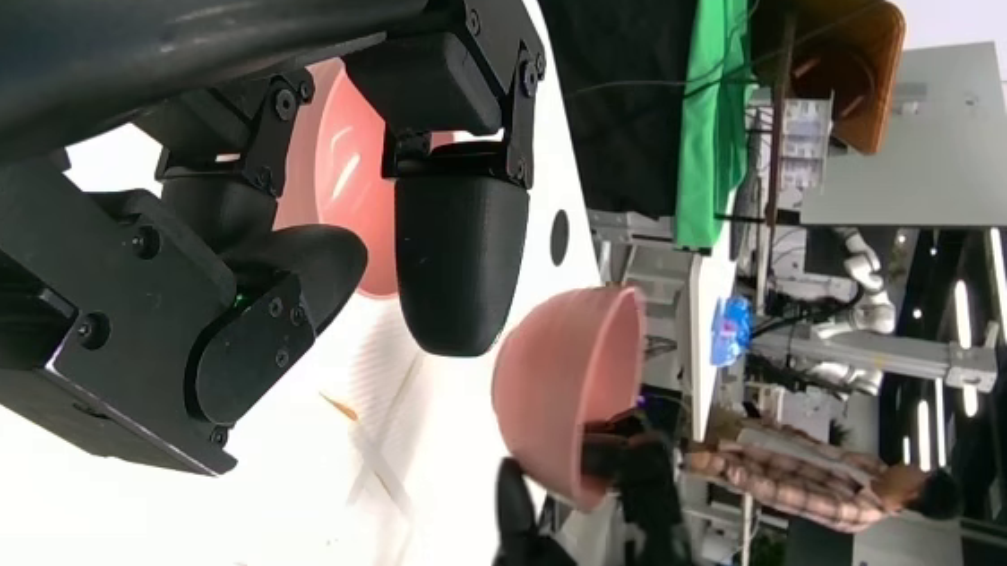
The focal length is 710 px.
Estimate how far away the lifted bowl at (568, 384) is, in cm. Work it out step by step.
Physical size ≈ 9.9 cm
Edges: (548, 489), (582, 289)
Apparent size = √((582 − 548)² + (489 − 289)²) = 203 px
Depth = focal length × physical size ÷ apparent size = 710 × 9.9 ÷ 203 = 34.6 cm
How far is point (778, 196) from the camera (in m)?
1.116
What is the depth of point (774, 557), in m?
3.010
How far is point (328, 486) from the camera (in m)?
0.388
